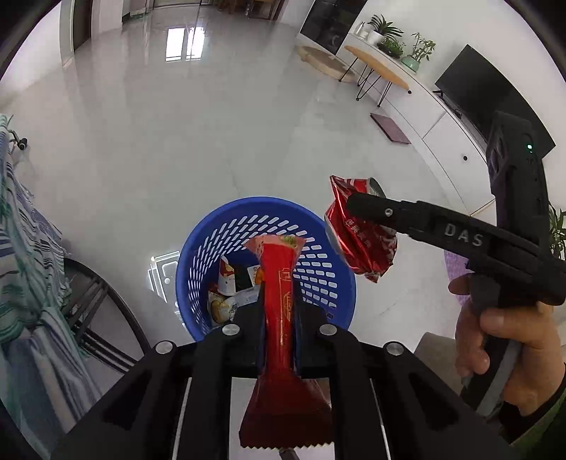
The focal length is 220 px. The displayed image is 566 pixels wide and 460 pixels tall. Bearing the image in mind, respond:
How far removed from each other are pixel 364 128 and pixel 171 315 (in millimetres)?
1237

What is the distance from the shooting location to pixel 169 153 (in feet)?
1.968

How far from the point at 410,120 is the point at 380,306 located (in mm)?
1337

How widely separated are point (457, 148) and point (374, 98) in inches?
30.41

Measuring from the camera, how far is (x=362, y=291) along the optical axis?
0.609 metres

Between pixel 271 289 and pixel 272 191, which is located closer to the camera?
pixel 271 289

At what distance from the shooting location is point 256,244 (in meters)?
0.123

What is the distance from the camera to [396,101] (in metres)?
1.214

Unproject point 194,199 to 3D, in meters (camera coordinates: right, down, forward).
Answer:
(-0.244, -0.105, 0.562)

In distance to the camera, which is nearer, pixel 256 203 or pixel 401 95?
pixel 256 203

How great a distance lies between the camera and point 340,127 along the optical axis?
96.2cm

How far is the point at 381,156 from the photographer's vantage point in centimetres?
97.5

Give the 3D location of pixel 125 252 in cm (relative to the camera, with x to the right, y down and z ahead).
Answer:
(-39.1, 3.8, 43.9)

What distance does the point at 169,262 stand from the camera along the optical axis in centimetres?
47.0

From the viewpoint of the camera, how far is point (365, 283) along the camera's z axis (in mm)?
624

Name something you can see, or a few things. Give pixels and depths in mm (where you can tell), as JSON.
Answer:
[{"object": "wooden side table", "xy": [375, 67], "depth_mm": 1003}, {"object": "TV", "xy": [488, 96]}, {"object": "long red snack wrapper", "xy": [279, 283], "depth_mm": 101}, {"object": "blue slotted basket", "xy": [198, 255]}, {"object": "crushed red drink can", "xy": [357, 234], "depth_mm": 142}]

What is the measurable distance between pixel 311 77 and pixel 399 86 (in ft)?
2.173

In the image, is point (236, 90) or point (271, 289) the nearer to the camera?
point (271, 289)
